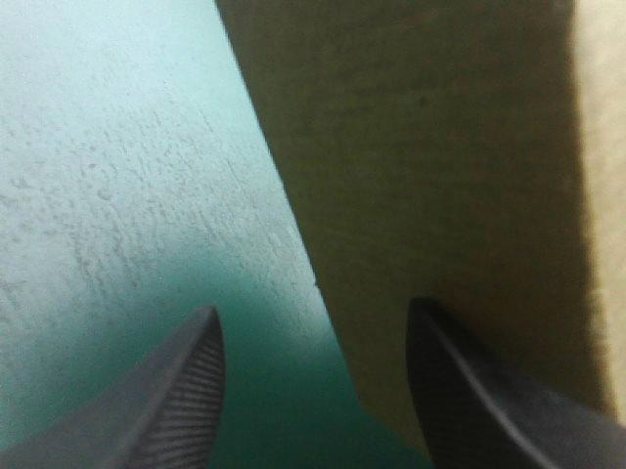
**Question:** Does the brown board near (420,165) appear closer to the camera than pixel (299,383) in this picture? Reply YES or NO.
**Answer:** YES

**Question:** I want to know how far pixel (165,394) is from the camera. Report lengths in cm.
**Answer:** From where the picture was taken, pixel (165,394) is about 7.9 centimeters away.

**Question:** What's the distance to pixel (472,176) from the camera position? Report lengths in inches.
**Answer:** The depth of pixel (472,176) is 3.6 inches.

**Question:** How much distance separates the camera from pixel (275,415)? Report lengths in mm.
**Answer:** In camera coordinates, pixel (275,415) has a depth of 341 millimeters.

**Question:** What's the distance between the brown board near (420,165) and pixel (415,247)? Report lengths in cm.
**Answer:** A string stretched from the brown board near (420,165) to pixel (415,247) would measure 2.3 centimeters.

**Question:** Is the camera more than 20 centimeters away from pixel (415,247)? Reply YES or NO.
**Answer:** NO

